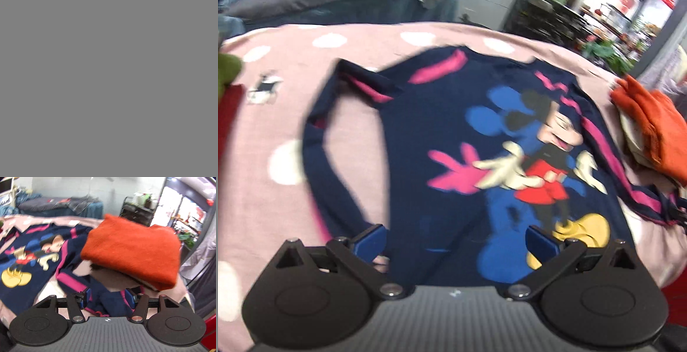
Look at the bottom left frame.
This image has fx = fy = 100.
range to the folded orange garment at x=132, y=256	196 mm
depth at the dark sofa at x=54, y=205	907 mm
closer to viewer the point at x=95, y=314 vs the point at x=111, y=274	The point at x=95, y=314
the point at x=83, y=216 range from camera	1011 mm
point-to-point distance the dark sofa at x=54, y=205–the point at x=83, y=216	408 mm
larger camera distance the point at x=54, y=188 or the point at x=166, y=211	The point at x=166, y=211
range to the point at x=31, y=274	238 mm
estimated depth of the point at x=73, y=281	227 mm
